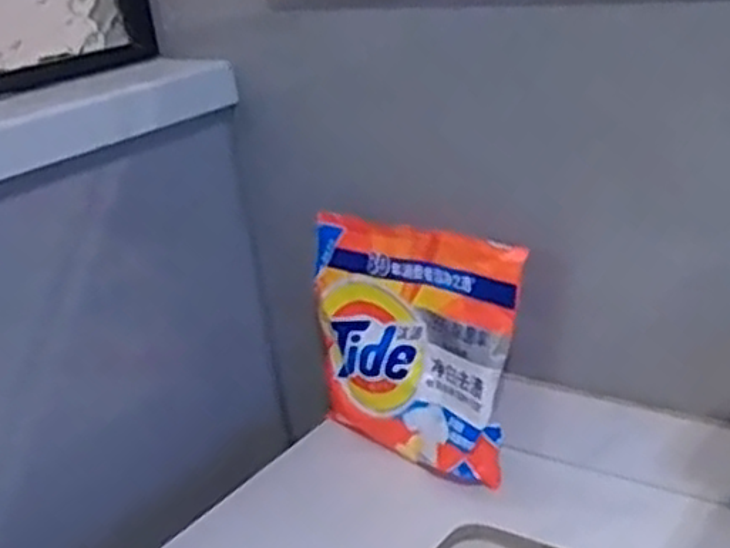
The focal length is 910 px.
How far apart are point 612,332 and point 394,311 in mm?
164

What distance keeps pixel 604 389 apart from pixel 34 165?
424 millimetres

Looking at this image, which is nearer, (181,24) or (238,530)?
(238,530)

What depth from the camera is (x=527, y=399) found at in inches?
27.23

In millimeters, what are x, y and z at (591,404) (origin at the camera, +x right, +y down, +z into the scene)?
(169, 98, 659)

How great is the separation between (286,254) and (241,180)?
74mm

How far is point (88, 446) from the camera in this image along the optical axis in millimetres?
724

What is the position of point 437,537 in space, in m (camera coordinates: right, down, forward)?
(0.052, 0.187, 0.629)

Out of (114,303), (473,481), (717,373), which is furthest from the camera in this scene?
(114,303)

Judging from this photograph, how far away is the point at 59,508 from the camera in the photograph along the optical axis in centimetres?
70.4

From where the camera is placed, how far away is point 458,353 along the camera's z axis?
0.65 metres

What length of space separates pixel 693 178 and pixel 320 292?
0.29 metres

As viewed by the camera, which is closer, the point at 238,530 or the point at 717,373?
the point at 717,373

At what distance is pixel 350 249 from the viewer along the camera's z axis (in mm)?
706

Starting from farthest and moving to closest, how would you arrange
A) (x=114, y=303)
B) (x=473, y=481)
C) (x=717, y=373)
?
(x=114, y=303) > (x=473, y=481) > (x=717, y=373)

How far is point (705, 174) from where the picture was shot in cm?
60.2

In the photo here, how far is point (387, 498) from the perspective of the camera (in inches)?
26.75

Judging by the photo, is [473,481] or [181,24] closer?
[473,481]

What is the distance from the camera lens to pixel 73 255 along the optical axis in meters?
0.69

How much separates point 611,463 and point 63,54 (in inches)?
20.57

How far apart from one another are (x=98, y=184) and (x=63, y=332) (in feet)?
0.37

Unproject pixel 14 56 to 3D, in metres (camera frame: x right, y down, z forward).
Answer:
(-0.258, -0.160, 0.710)

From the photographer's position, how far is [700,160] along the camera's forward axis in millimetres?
602
